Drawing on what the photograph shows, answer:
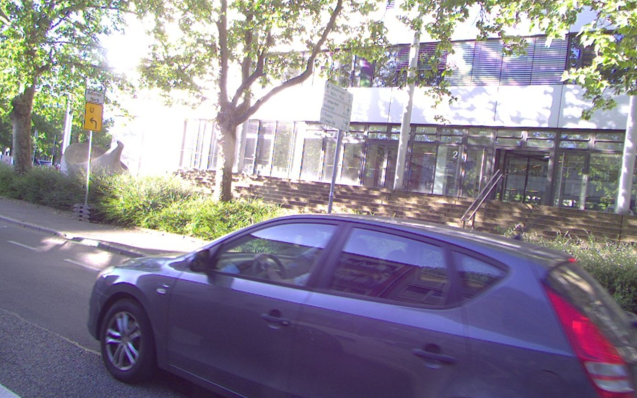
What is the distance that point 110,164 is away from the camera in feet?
52.9

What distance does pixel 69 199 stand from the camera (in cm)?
1441

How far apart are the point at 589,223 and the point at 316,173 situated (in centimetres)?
1521

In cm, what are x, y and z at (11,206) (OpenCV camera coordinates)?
(-966, 22, 1506)

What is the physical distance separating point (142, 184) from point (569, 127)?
16089mm

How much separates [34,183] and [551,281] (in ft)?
54.1

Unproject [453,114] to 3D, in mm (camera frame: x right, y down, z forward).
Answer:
(6122, -3694, 21295)

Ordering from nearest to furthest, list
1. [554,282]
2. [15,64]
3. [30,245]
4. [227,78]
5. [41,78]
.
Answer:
[554,282] < [30,245] < [227,78] < [15,64] < [41,78]

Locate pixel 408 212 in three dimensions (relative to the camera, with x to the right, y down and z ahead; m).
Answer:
(3.13, 0.45, 16.41)

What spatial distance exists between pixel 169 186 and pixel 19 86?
942 cm

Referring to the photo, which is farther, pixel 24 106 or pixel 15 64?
pixel 24 106

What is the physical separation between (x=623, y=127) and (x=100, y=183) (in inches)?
728

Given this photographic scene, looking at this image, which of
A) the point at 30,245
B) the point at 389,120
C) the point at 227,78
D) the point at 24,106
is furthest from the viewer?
the point at 389,120

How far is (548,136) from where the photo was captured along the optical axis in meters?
23.6

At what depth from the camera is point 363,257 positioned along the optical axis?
281 cm

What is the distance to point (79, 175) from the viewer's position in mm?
14322

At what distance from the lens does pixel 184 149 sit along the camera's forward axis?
102ft

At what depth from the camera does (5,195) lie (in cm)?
1645

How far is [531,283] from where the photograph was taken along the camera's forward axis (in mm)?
2248

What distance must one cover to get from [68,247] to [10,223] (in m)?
3.74

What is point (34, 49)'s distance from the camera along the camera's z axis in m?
15.1

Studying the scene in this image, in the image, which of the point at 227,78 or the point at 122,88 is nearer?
the point at 227,78

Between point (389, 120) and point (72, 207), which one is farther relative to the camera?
point (389, 120)
